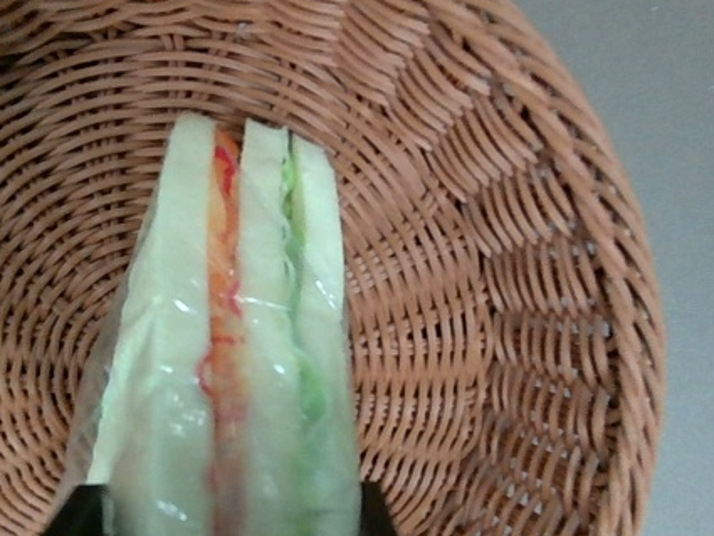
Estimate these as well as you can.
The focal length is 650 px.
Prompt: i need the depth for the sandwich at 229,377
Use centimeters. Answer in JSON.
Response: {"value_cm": 15}

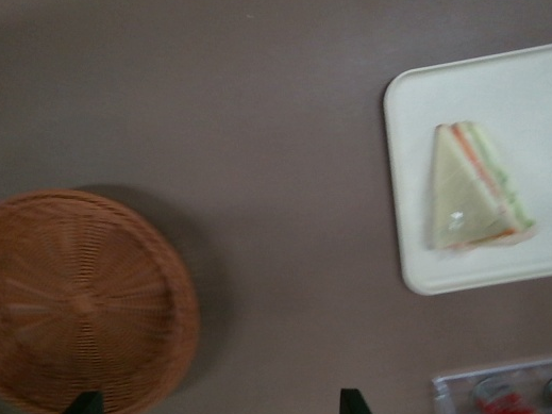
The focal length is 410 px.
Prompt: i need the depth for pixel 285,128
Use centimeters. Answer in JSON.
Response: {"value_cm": 49}

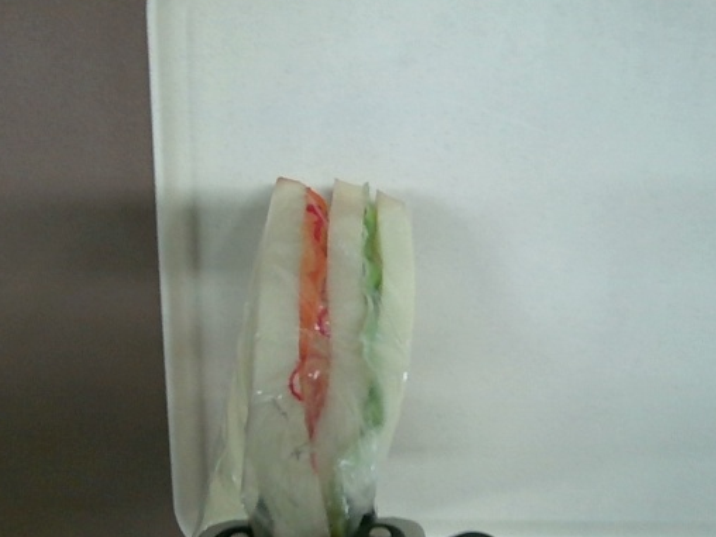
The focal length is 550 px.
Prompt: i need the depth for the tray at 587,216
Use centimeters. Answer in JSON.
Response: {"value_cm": 23}

